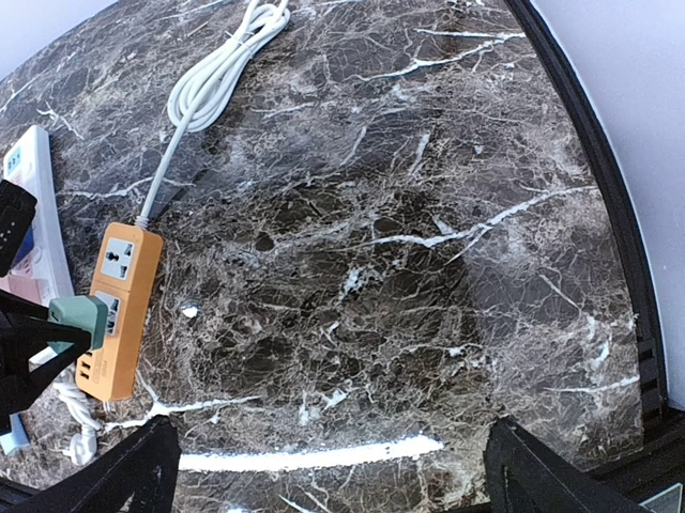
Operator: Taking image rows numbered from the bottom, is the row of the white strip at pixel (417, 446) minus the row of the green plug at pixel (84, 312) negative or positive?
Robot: negative
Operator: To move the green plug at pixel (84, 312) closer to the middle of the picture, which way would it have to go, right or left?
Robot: right
